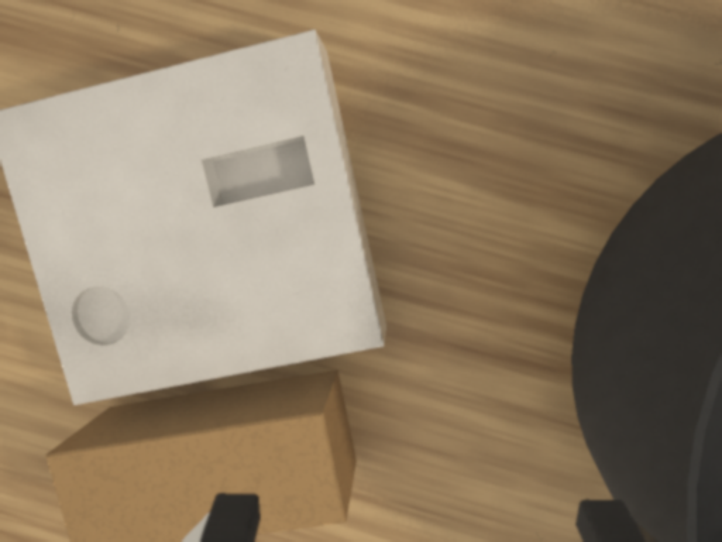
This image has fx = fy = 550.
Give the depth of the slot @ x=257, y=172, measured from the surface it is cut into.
around 12 millimetres

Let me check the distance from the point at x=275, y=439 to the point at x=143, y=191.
around 100 millimetres

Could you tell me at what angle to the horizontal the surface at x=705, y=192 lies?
around 89 degrees

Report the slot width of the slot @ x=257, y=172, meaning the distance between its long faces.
around 17 millimetres

